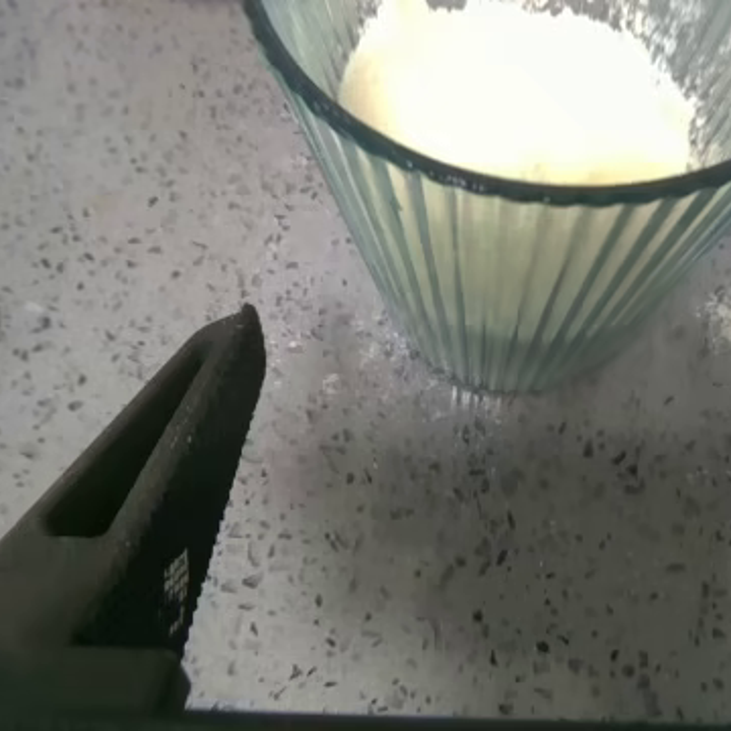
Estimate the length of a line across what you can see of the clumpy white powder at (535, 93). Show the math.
Real size ~ 6.7 cm
Edge pixels: (347, 68), (691, 115)
Apparent size = sqrt((691 - 347)**2 + (115 - 68)**2) = 347 px
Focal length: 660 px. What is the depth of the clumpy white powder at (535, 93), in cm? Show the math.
Distance from the camera = focal length * real size / apparent size = 660 * 6.7 / 347 = 12.7 cm
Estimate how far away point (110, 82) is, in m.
0.21
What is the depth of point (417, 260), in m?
0.10
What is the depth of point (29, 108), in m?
0.21
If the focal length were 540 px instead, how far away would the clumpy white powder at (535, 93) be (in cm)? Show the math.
Distance from the camera = focal length * real size / apparent size = 540 * 6.7 / 347 = 10.4 cm
